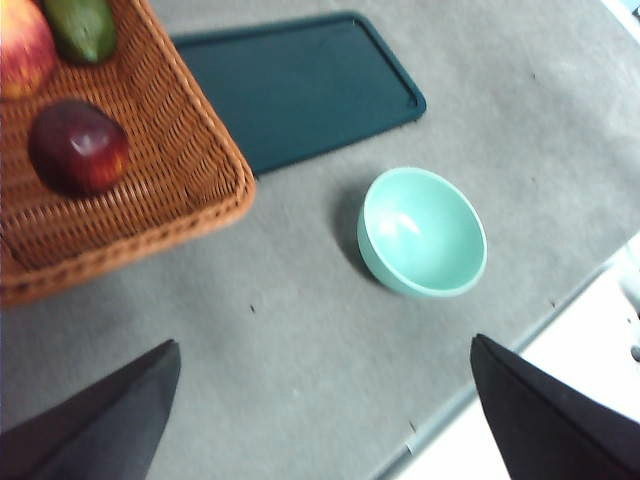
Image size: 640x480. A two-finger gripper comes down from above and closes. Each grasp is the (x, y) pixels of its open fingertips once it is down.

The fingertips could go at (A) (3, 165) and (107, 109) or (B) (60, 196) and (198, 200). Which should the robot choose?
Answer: A

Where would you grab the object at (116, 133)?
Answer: [[10, 157], [145, 152]]

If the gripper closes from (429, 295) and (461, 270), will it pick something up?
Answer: No

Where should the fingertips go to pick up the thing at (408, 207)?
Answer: [[422, 251], [467, 303]]

